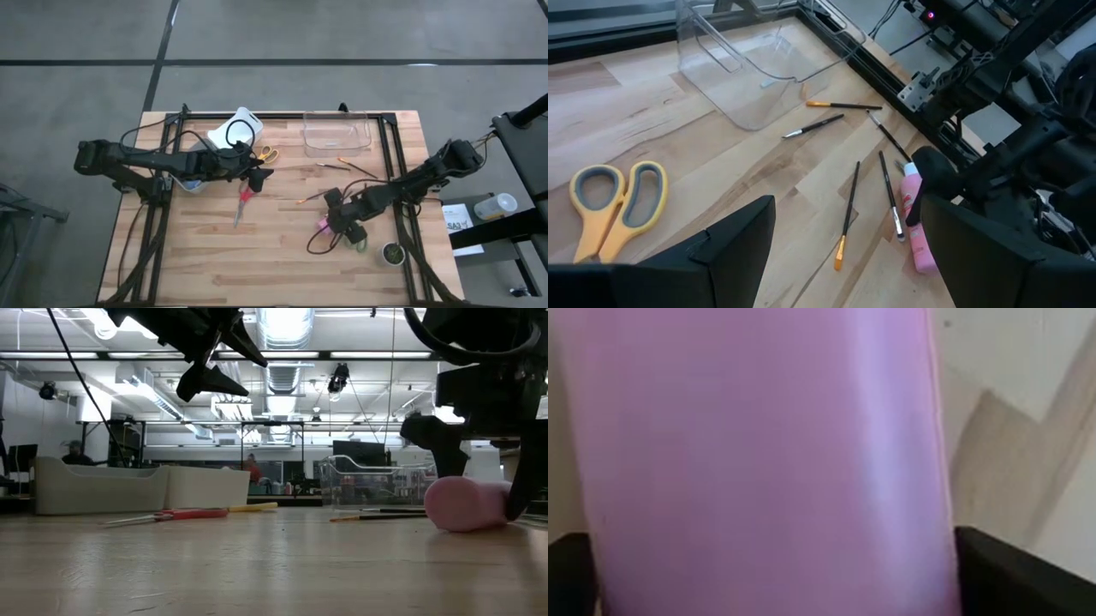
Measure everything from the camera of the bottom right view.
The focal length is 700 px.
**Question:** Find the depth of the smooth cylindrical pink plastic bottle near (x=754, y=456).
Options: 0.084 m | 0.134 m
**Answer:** 0.084 m

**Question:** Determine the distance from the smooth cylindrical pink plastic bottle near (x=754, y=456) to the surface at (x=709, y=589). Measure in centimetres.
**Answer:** 1.8 cm

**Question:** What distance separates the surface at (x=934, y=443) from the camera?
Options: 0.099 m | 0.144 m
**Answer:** 0.099 m

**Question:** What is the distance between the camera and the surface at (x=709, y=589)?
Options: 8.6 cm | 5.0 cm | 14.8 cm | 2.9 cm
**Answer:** 8.6 cm

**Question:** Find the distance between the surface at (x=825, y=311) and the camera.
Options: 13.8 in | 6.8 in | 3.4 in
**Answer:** 3.4 in

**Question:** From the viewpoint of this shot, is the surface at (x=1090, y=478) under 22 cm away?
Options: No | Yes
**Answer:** Yes

